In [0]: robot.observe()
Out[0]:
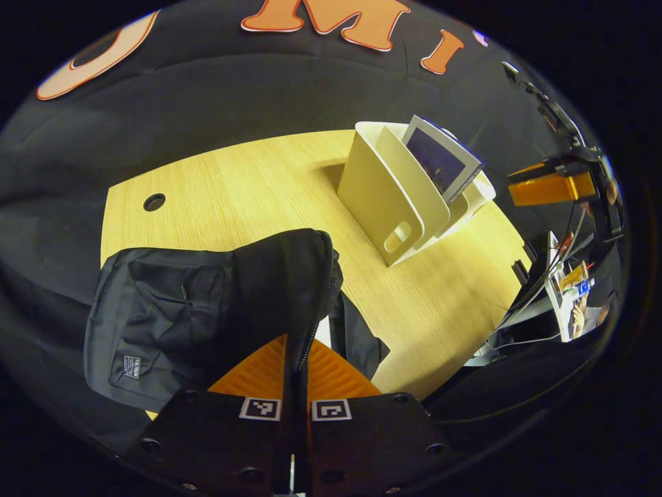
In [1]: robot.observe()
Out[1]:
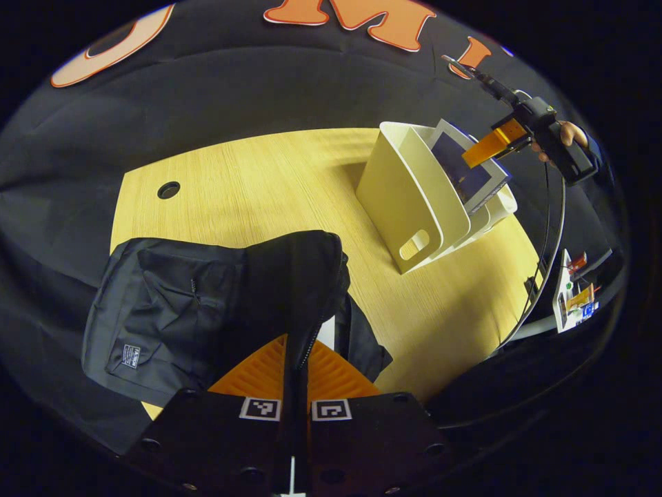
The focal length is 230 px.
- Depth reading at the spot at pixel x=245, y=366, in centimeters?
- roughly 8.9 cm
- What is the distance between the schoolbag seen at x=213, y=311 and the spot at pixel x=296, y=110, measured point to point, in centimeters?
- roughly 56.2 cm
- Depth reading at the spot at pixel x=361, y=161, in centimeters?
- roughly 55.7 cm
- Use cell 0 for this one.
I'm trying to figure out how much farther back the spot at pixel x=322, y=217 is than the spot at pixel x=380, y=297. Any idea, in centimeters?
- roughly 6.1 cm
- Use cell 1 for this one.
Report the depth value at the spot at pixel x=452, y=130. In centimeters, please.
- roughly 30.3 cm
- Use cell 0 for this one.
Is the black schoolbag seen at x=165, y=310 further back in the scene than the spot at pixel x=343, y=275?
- no
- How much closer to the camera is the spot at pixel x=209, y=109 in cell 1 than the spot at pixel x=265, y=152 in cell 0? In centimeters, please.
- 18.3 cm
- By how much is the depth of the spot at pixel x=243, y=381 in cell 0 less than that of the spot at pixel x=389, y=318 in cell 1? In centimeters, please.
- 29.6 cm
